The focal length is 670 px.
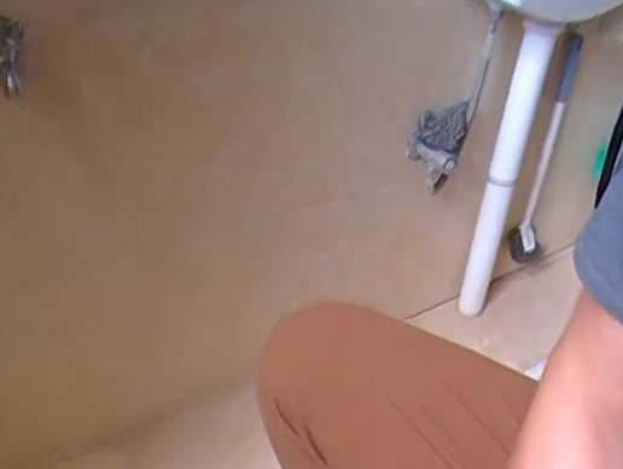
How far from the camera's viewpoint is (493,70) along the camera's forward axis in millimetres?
1078

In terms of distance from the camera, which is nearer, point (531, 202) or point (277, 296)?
point (277, 296)

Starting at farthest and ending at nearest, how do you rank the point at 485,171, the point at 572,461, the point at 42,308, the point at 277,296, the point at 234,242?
the point at 485,171, the point at 277,296, the point at 234,242, the point at 42,308, the point at 572,461

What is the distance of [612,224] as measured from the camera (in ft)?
1.064

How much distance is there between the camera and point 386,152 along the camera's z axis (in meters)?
1.168

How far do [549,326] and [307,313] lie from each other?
3.236ft

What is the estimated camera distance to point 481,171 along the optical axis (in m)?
1.244

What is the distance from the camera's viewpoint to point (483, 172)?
1247 millimetres

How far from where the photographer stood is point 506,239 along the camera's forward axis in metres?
1.383

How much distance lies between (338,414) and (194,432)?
54.6cm

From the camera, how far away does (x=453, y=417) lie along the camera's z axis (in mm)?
476

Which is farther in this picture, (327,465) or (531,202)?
(531,202)

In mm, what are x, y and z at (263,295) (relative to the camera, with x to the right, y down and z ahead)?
(-79, 101, 1113)

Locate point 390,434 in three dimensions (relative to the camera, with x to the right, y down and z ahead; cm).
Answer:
(5.6, 14.1, 47.5)

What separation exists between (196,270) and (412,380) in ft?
1.894

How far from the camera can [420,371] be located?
0.486m

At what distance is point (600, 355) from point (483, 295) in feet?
3.177

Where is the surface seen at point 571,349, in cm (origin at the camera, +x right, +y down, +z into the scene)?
(15.3, 6.8, 39.6)

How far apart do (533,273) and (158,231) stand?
872 mm

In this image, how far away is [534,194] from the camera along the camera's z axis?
1371 mm

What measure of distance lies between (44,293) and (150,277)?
5.74 inches

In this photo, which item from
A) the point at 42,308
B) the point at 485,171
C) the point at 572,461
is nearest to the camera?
the point at 572,461

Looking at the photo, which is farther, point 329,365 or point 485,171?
point 485,171
